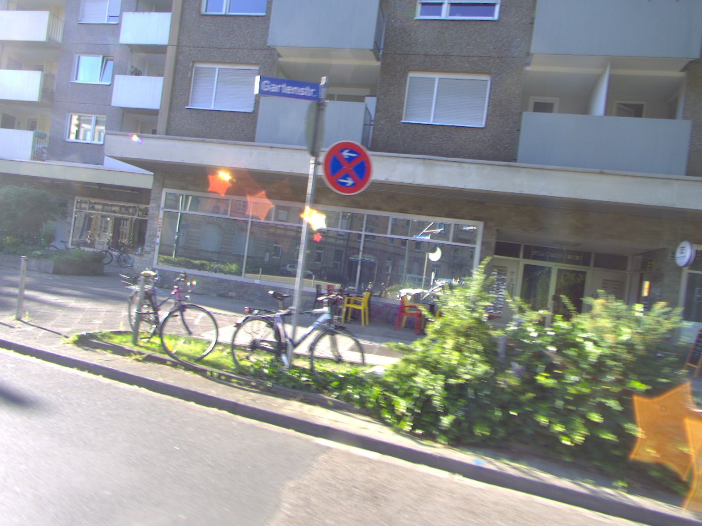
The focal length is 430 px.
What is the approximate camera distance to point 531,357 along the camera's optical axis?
389 cm

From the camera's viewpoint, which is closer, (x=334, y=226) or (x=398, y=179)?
(x=398, y=179)

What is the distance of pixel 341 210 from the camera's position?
482 inches

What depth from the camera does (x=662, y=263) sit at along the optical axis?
10275 millimetres

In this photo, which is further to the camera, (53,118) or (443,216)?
(53,118)

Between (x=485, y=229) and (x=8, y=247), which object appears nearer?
(x=485, y=229)

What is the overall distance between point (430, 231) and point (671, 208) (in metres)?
5.45

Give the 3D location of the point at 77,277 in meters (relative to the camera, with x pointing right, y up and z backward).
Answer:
(-8.86, -0.47, -14.69)

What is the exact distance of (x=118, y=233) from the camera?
24.1m

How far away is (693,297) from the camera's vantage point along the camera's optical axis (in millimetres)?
10430

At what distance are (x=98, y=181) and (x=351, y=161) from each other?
18.2 meters

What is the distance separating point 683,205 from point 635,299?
184 inches

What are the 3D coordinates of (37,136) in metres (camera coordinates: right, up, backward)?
(-14.70, 5.75, -21.61)

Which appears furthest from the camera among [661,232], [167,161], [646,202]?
[167,161]

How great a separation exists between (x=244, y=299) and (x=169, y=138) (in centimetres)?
466

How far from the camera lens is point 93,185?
65.0ft

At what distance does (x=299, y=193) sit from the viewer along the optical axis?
1264 cm

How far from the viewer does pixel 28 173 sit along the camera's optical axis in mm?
20459

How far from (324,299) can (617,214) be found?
782 centimetres

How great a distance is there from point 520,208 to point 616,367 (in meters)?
8.14

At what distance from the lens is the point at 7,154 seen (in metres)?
21.8

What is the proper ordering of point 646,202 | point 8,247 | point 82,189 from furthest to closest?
point 82,189 > point 8,247 > point 646,202

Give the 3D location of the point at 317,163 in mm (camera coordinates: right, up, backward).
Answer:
(-360, 1069, -4920)
